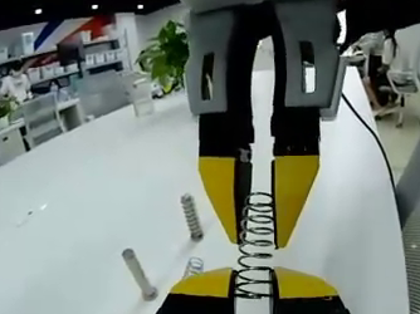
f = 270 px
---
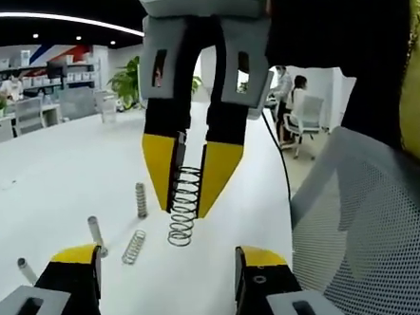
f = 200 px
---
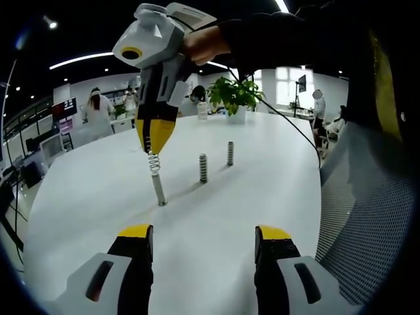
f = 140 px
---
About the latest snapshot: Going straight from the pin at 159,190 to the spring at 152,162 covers 4.7 cm.
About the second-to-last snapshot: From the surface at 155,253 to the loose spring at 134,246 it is 2.8 cm.
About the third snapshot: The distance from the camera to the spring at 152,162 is 19.1 cm.
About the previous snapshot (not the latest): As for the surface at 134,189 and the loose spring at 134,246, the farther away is the surface at 134,189.
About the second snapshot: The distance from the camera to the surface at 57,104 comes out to 238.7 cm.
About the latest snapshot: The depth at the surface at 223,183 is 27.2 cm.
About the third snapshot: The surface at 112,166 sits 36.3 cm from the camera.
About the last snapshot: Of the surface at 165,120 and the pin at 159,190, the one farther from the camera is the pin at 159,190.
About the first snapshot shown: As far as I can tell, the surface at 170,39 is 80.2 cm from the camera.
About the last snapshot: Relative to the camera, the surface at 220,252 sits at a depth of 13.9 cm.
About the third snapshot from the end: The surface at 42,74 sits 459.9 cm from the camera.
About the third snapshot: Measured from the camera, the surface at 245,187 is 25.7 cm away.
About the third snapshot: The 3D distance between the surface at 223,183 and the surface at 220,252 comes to 14.8 cm.
